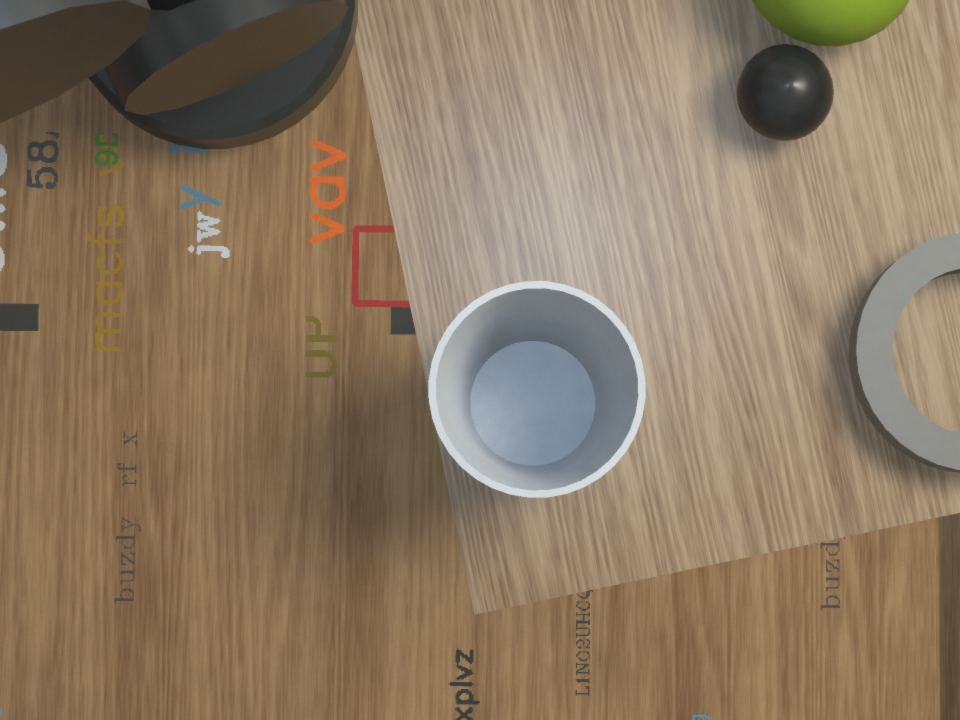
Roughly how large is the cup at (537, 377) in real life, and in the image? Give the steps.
Actual size ≈ 9.0 cm
Endpoints: (537, 281), (537, 496)
Apparent size = 496 - 281 = 215 px
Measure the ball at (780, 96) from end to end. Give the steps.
Actual size ≈ 4.3 cm
Endpoints: (750, 126), (819, 58)
Apparent size = √((819 - 750)² + (126 - 58)²) = 97 px
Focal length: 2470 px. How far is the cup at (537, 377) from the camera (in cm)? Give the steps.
Distance from the camera = focal length · actual size / apparent size = 2470 · 9.0 / 215 = 103.4 cm
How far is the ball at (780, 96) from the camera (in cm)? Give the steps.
Distance from the camera = focal length · actual size / apparent size = 2470 · 4.3 / 97 = 109.5 cm
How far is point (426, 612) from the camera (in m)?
1.129
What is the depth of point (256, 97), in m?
1.111
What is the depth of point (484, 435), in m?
1.130
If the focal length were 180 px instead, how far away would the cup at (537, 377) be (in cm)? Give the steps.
Distance from the camera = focal length · actual size / apparent size = 180 · 9.0 / 215 = 7.5 cm
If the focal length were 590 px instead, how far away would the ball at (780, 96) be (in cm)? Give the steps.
Distance from the camera = focal length · actual size / apparent size = 590 · 4.3 / 97 = 26.2 cm
